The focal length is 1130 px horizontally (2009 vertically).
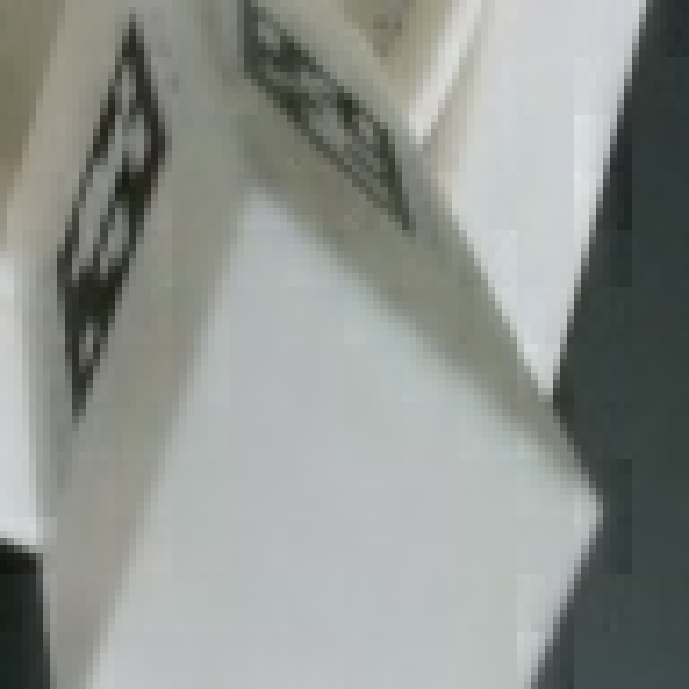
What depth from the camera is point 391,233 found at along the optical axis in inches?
4.27

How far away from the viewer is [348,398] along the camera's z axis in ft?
0.312

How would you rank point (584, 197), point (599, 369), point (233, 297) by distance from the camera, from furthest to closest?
point (599, 369), point (584, 197), point (233, 297)

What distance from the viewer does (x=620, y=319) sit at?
198 mm

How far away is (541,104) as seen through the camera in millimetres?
156

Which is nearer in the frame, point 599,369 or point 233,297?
point 233,297

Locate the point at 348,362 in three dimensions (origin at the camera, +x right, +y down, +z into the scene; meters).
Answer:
(0.000, 0.001, 0.094)

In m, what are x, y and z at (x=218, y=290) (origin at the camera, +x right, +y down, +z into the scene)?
(-0.010, -0.002, 0.092)

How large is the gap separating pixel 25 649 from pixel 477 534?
126 millimetres

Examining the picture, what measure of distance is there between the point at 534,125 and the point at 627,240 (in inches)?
1.76

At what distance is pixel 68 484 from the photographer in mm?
114

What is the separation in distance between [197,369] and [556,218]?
0.079m

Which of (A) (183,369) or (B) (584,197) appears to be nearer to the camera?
(A) (183,369)

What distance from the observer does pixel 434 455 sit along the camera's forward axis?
0.097 metres

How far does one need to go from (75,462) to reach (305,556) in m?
0.028

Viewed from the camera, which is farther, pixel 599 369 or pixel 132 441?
pixel 599 369

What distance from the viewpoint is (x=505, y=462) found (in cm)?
9.8

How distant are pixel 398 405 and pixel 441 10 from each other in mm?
68

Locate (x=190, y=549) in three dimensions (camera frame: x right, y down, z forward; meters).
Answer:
(-0.013, 0.010, 0.097)

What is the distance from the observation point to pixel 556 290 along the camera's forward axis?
6.40 inches

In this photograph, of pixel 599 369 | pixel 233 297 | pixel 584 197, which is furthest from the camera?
pixel 599 369

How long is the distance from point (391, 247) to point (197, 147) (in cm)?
1.9

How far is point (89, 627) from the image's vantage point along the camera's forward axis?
101 mm
